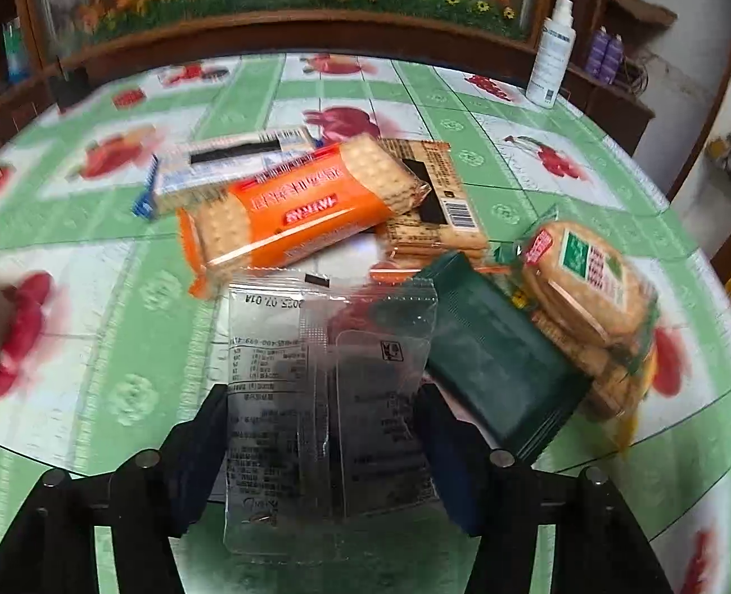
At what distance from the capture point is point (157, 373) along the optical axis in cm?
12.7

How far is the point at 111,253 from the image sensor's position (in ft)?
0.529

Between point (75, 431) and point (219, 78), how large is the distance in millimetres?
396

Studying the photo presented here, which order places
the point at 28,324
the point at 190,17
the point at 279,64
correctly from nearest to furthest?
the point at 28,324 < the point at 279,64 < the point at 190,17

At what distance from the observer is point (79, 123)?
0.266m

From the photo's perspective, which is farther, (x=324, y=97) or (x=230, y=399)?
(x=324, y=97)

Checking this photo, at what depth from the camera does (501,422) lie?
0.127 m

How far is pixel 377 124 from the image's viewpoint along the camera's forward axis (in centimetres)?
27.1

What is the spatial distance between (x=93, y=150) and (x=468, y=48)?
1.152m

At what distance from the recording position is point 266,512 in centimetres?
9.4

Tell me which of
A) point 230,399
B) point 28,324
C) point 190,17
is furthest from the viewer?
point 190,17

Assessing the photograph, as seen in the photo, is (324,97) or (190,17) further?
(190,17)

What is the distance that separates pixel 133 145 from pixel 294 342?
0.260 meters

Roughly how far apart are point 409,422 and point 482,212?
15.7 centimetres

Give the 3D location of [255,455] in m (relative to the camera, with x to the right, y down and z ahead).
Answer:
(-0.034, 0.050, 0.097)

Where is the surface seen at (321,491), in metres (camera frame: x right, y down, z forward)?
(-0.013, 0.063, 0.099)

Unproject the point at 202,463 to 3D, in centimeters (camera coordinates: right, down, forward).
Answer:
(-4.1, 4.4, 7.6)

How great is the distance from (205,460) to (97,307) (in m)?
0.120

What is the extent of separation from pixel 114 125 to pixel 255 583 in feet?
1.298

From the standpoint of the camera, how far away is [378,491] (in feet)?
0.339

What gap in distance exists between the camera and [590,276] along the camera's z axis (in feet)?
0.466

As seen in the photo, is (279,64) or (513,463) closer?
(513,463)

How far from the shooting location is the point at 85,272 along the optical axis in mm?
151
